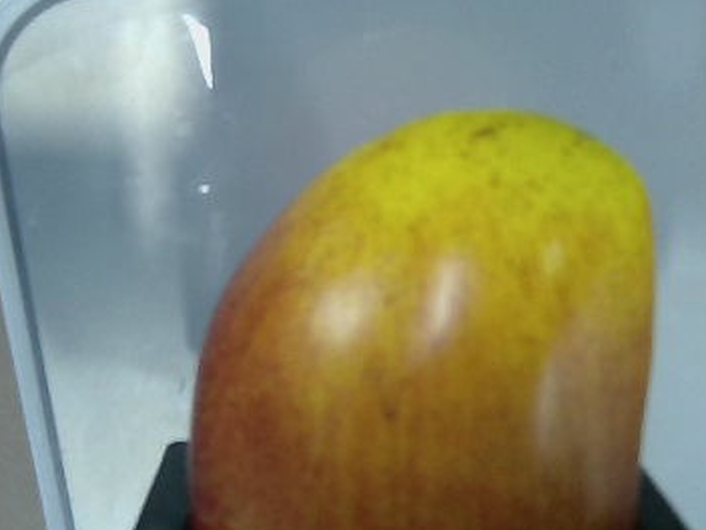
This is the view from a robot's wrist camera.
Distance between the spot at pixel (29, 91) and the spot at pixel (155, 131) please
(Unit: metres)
0.027
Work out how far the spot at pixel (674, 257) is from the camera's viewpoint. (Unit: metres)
0.207
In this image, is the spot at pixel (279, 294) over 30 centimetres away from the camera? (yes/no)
no
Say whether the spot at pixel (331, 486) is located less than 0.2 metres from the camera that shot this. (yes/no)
yes
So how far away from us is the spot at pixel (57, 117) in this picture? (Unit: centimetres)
19.5
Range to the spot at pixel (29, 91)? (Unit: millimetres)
193
